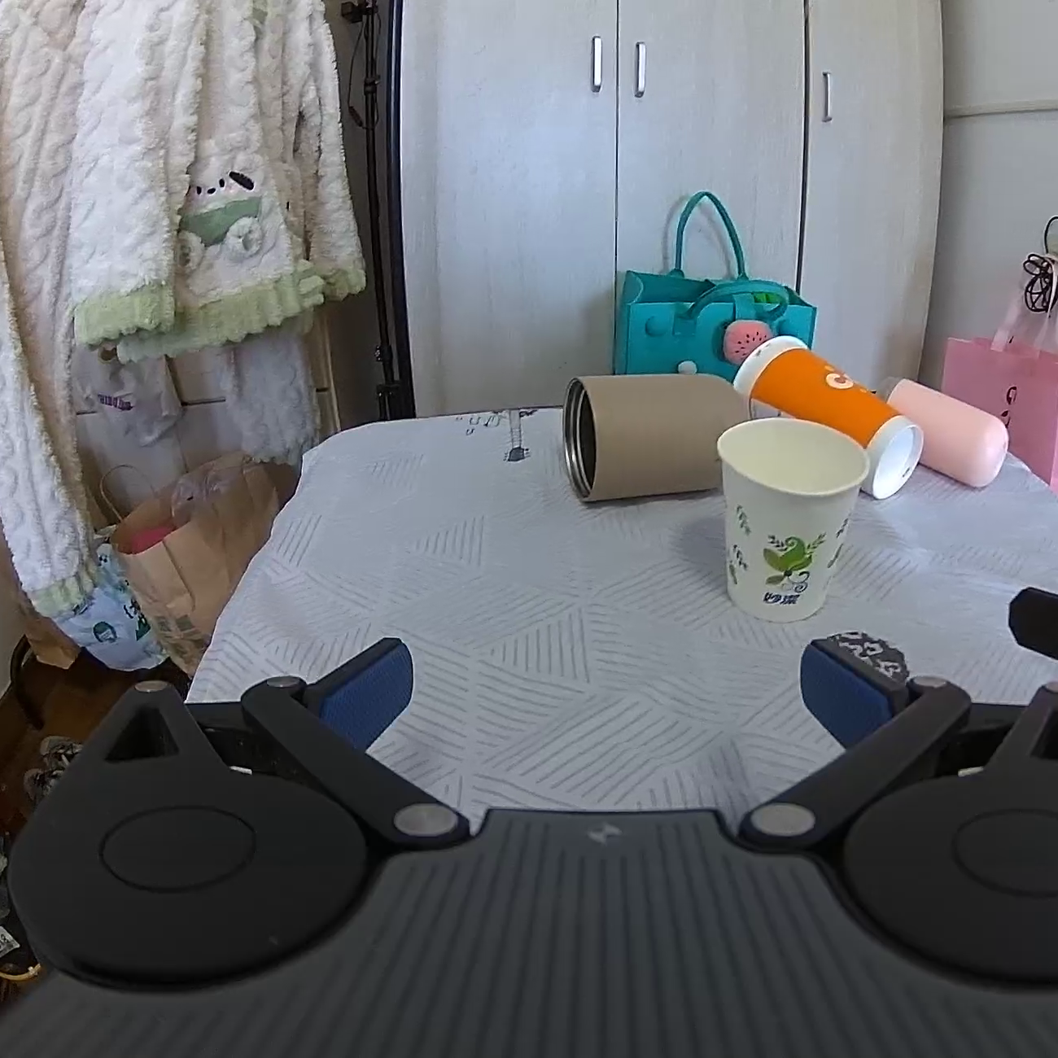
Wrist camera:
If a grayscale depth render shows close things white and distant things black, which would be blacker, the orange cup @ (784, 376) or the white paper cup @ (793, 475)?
the orange cup
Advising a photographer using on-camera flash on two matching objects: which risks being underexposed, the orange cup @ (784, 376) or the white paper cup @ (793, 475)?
the orange cup
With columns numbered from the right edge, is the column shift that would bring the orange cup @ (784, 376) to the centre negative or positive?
positive
